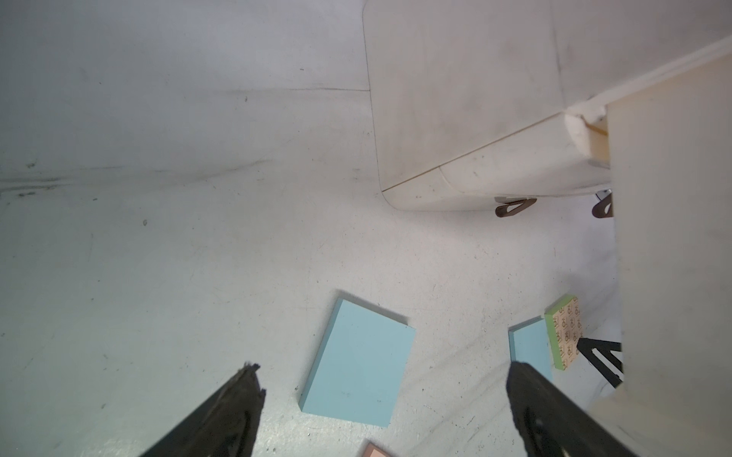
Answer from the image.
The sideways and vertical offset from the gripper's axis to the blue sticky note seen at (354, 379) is 1.8 cm to the left and 10.2 cm down.
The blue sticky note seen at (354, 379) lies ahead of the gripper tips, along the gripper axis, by 6.7 cm.
